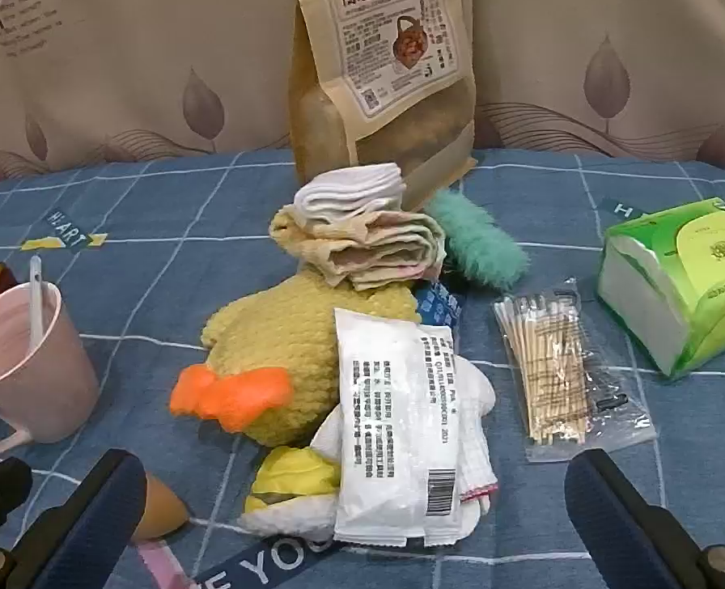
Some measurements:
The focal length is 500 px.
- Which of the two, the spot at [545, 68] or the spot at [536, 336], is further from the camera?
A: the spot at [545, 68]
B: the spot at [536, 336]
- A
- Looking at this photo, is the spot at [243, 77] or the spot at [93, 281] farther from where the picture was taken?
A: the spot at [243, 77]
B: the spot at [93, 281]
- A
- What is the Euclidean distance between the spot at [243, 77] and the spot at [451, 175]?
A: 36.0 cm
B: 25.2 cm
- B
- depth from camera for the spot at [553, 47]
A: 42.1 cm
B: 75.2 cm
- A
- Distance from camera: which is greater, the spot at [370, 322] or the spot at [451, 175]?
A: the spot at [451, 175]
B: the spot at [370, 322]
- A
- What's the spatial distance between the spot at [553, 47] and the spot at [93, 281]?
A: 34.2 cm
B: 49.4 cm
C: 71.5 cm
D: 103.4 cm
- B
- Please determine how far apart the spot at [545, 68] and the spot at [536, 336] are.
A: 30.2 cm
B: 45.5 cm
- A
